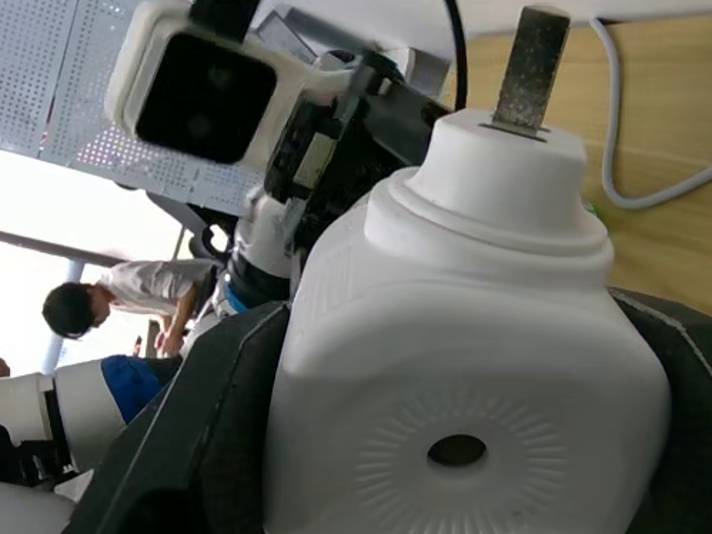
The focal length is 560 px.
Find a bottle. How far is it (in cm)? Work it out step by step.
Pixel: (470, 419)
Edges: (283, 354), (652, 354)
Apparent span = 652 - 283 = 369 px
Physical span ≈ 4.9 cm
Distance from the camera = focal length · physical span / apparent span = 560 · 4.9 / 369 = 7.4 cm
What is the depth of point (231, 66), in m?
0.189
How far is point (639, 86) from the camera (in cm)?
41.7
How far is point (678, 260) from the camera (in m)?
0.350
